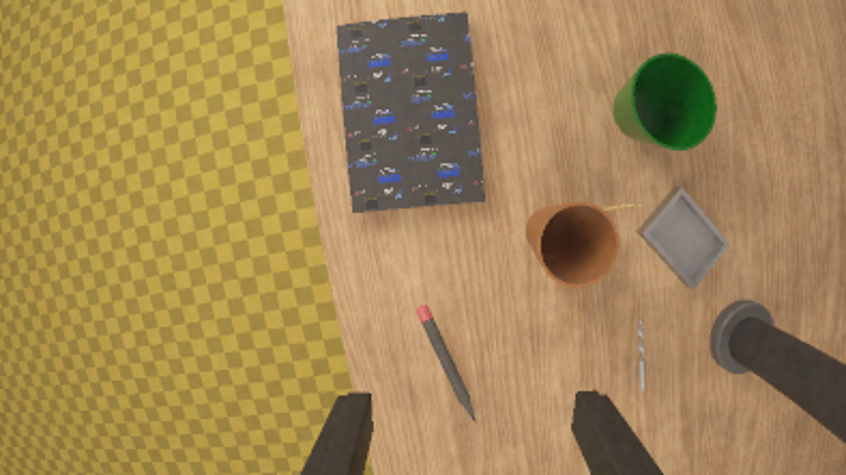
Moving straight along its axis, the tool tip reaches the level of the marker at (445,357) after 37.4 cm.
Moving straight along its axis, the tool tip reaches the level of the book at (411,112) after 38.7 cm.
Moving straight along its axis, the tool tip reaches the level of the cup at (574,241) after 37.5 cm.
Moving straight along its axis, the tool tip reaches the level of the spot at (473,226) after 39.6 cm.
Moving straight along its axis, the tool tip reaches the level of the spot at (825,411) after 17.1 cm.
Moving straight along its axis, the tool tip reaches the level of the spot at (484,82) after 40.5 cm.
